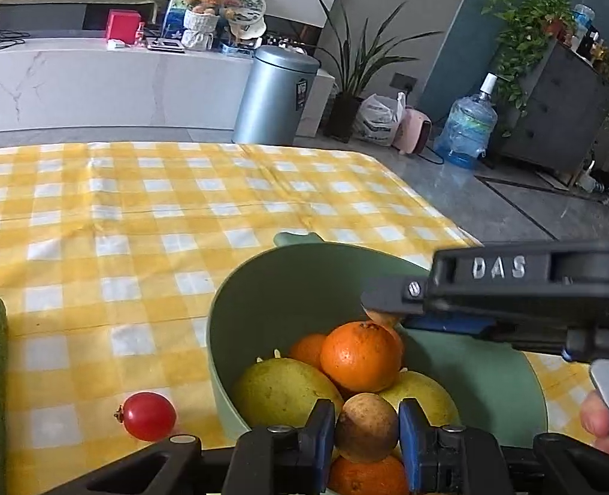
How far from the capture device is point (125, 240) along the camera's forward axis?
37.2cm

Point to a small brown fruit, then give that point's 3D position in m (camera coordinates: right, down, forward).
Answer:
(367, 426), at (0.017, 0.051, 0.121)

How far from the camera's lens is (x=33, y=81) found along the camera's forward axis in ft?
4.277

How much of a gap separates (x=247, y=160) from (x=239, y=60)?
126.0 centimetres

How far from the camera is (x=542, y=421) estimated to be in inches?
8.23

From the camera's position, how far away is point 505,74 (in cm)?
240.5

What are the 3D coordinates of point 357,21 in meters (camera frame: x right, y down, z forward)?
(0.224, -1.134, 2.023)

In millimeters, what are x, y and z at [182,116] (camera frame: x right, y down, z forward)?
(-490, -520, 1678)

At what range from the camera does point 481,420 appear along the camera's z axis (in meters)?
0.260

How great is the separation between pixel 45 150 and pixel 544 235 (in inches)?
83.37

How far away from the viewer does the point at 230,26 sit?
171.1 centimetres

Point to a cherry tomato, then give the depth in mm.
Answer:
[150, 414], 219 mm

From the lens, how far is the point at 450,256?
146 mm

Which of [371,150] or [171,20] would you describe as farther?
[371,150]

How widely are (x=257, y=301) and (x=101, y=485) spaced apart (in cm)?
19.1

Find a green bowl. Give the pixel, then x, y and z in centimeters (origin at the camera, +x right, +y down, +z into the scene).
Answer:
(274, 287), at (-1.9, 2.5, 27.6)

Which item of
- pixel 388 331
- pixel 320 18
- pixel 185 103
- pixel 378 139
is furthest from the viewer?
pixel 378 139

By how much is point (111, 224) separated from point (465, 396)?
331 millimetres

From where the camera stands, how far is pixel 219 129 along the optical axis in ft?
5.830

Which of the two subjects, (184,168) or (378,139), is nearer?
(184,168)
